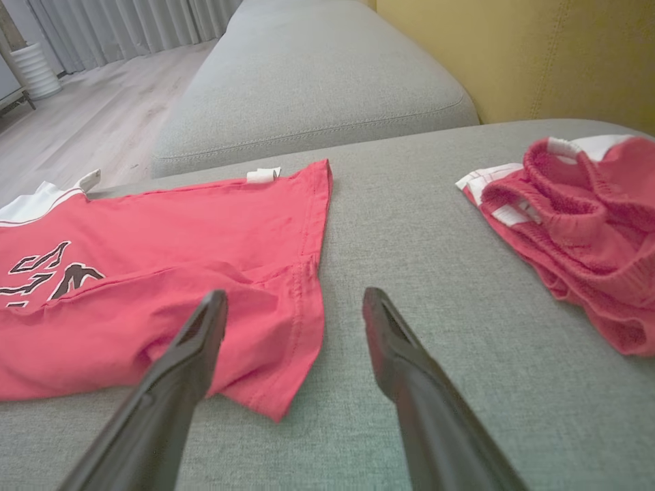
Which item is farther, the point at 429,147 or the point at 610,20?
the point at 610,20

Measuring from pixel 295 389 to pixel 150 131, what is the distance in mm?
1770

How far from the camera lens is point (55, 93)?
2588 mm

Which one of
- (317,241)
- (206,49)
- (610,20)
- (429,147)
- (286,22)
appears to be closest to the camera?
(317,241)

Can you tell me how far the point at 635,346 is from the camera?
0.167m

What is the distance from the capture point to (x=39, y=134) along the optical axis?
183.0cm

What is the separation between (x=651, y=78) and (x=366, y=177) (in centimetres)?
41.6

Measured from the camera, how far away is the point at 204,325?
3.41 inches

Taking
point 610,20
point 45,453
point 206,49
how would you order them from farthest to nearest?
point 206,49 → point 610,20 → point 45,453

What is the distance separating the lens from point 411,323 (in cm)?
19.3

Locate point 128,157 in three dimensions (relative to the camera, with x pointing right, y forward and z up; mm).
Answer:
(-851, 1382, 379)

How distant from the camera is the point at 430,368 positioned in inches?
2.96

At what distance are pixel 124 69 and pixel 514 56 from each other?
3364 mm

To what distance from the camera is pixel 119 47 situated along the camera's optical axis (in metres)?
3.090

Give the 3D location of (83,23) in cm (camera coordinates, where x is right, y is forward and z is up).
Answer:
(-223.0, 293.1, 205.3)

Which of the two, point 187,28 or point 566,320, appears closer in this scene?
point 566,320

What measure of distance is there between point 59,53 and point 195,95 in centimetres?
368.1

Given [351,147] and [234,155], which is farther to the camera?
[234,155]

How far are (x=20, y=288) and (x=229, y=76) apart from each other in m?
0.584

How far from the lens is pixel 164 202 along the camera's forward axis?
312 mm

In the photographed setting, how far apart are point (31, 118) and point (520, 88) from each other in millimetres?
2910

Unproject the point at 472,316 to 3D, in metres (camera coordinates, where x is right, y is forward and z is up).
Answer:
(0.081, 0.195, -0.040)

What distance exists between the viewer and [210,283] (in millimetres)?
193
